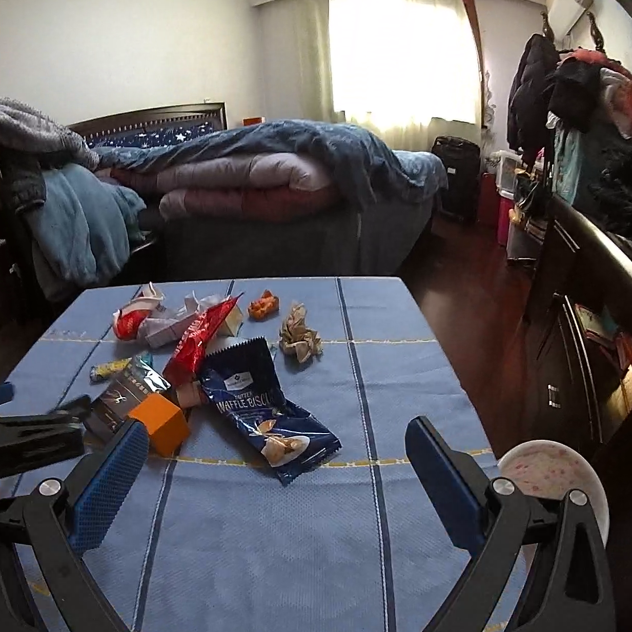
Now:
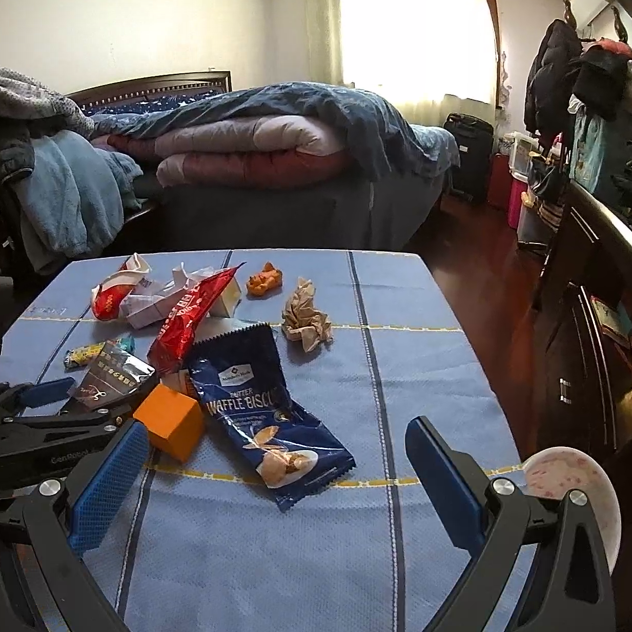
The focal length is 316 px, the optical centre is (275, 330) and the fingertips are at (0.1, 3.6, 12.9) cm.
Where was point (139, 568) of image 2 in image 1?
[163, 541]
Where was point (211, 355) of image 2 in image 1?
[217, 366]
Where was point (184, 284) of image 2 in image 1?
[195, 309]
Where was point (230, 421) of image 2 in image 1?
[237, 416]
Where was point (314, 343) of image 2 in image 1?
[307, 355]
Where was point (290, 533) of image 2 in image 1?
[292, 505]
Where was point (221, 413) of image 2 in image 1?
[229, 411]
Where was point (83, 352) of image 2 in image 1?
[107, 367]
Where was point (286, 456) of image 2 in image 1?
[284, 441]
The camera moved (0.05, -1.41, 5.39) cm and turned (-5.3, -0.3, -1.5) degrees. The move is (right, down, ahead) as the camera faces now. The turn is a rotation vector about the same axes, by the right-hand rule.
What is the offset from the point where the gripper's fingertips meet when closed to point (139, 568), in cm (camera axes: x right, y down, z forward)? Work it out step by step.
Match in image 1: (163, 541)
Lens distortion: too large to triangulate
Depth by eye: about 14.0 cm
Right of the camera: about -8.5 cm
Down from the camera: about 14.8 cm
Offset = (right, down, depth) - fingertips = (-8.5, 14.8, 14.0) - (0.1, 3.6, 12.9) = (-8.6, 11.2, 1.1) cm
Between the fingers? no
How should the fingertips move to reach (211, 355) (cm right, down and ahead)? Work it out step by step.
Match in image 1: (217, 366)
Lens distortion: small
Corrected for the turn = (217, 366) rotated by (5.3, 0.3, 1.5) degrees = (219, 335)
Parallax in y = 335 - 355 = -20 px
Pixels from centre = 335 - 330 = 5 px
Depth = (focal length * move down - pixels from centre * move ahead) / parallax = (316 * (-1.41) - 5 * 5.39) / (-20) = (-445.56 - 26.95) / (-20) = -472.51 / (-20) = 23.6 cm
Right of the camera = (x - centre x) * depth / focal length = (211 - 275) * 23.6 / 316 = -4.8 cm
Down from the camera = (y - centre y) * depth / focal length = (355 - 330) * 23.6 / 316 = 1.9 cm
Offset = (right, down, depth) - fingertips = (-4.8, 1.9, 23.6) - (0.1, 3.6, 12.9) = (-4.9, -1.7, 10.7) cm
Between the fingers? no
